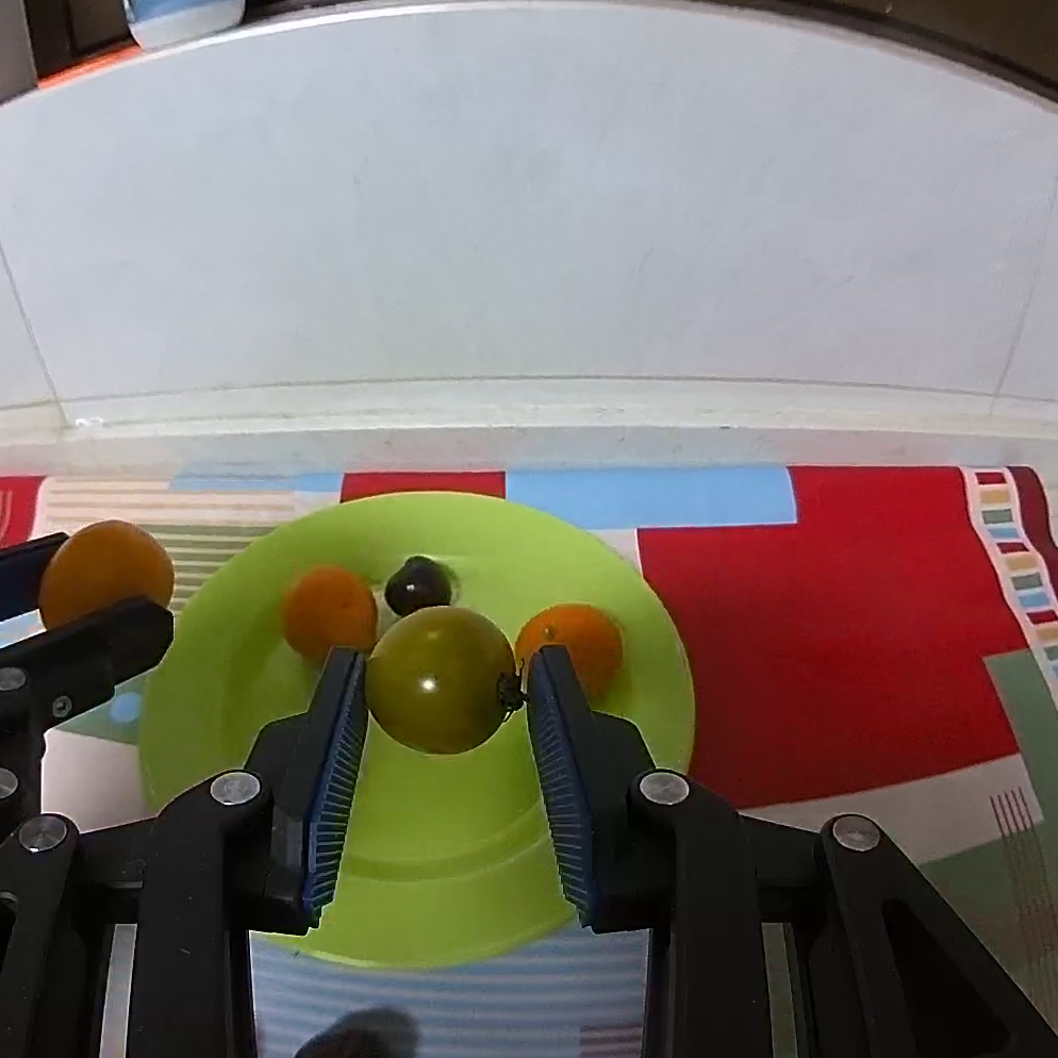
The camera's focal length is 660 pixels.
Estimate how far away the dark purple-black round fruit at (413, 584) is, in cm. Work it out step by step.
Physical span ≈ 2.8 cm
Edge pixels: (384, 592), (448, 576)
Span in the image = sqrt((448 - 384)^2 + (592 - 576)^2) = 66 px
Depth = focal length * physical span / span in the image = 660 * 2.8 / 66 = 28.0 cm
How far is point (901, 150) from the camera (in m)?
0.23
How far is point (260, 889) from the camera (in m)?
0.07
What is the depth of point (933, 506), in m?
0.30
